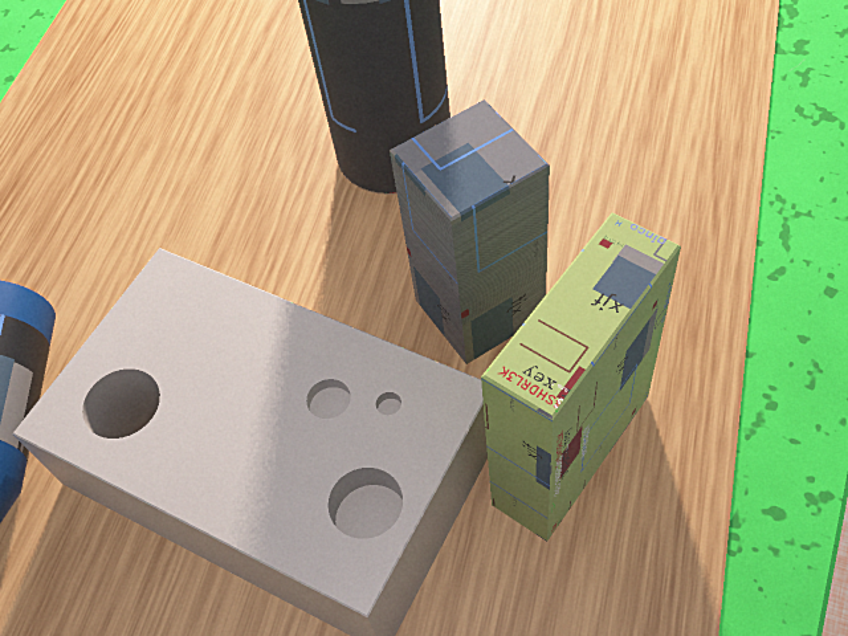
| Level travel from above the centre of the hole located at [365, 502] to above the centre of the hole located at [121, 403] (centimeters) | 9.5 |
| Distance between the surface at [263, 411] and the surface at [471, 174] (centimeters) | 10.6 |
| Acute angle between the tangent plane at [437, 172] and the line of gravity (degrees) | 90 |
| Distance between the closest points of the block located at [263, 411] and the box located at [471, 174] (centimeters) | 2.4 |
